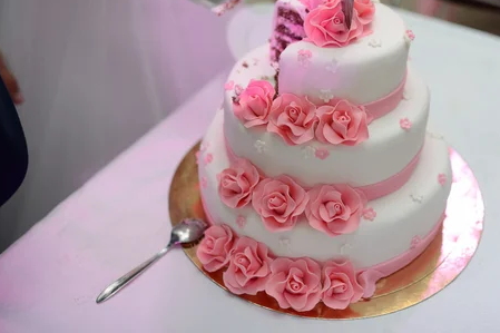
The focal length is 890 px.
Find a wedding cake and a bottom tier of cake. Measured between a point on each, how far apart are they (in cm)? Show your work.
Wedding cake: at (322, 158), depth ≈ 87.5 cm
Bottom tier of cake: at (378, 223), depth ≈ 90.8 cm
Offset across the image ≈ 8.9 cm
Depth offset = 90.8 − 87.5 = 3.3 cm
Distance = √(offset across the image² + depth offset²) = √(8.9² + 3.3²) = 9.5 cm
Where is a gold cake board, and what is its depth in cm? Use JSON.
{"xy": [389, 287], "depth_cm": 94.1}
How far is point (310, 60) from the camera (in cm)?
85.7
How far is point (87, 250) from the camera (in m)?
0.97
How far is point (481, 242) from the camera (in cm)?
100.6
